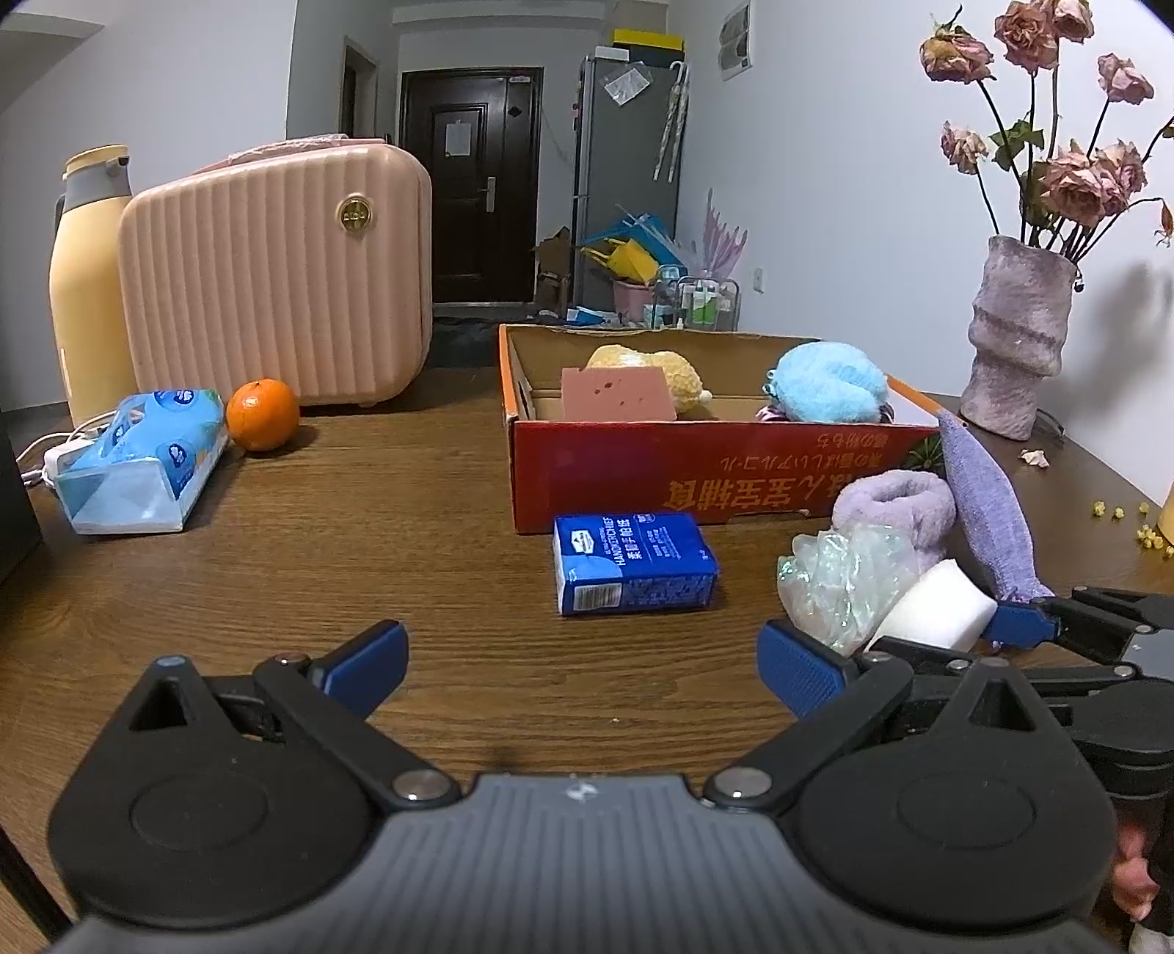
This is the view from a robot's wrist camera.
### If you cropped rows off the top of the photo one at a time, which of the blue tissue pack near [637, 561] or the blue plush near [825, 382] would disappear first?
The blue plush.

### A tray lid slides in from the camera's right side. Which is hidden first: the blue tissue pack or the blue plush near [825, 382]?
The blue plush.

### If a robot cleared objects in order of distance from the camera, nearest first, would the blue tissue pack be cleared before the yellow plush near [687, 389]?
Yes.

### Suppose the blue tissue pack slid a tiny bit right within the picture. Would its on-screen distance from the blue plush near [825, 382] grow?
No.

